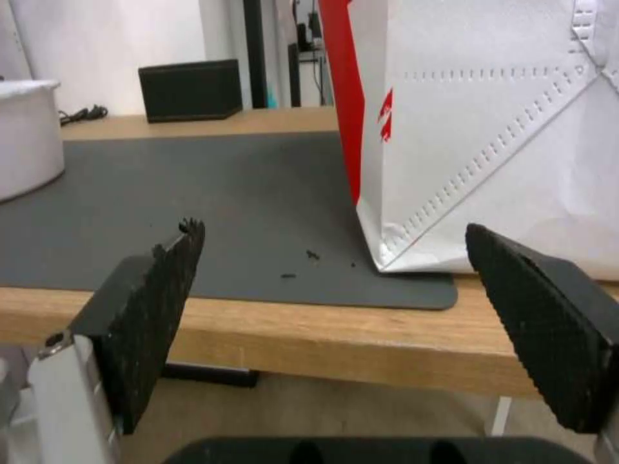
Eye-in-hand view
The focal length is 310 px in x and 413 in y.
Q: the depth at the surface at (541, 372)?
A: I'd say 3.4 inches.
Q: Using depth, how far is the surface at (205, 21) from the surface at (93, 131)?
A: The distance is about 13.4 inches.
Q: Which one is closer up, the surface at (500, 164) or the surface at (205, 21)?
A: Pretty sure it's the surface at (500, 164).
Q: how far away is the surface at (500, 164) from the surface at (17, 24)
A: My estimate is 46.1 inches.
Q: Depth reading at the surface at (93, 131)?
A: It's about 27.7 inches away.
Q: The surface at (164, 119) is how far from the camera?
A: Estimated at 29.2 inches.
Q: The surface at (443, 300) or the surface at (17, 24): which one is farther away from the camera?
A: The more distant is the surface at (17, 24).
